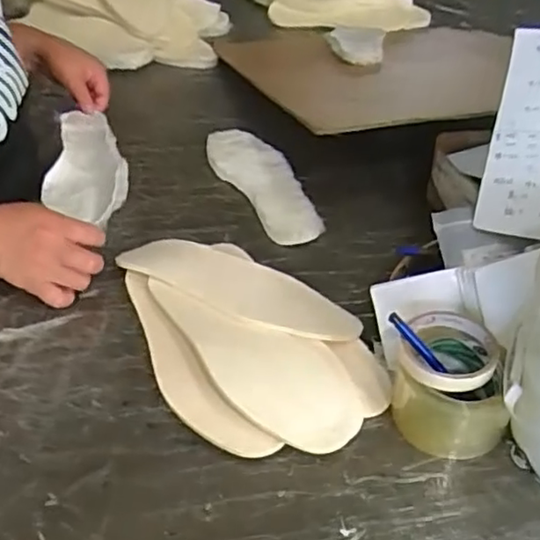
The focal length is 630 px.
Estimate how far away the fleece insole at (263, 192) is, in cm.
85.4
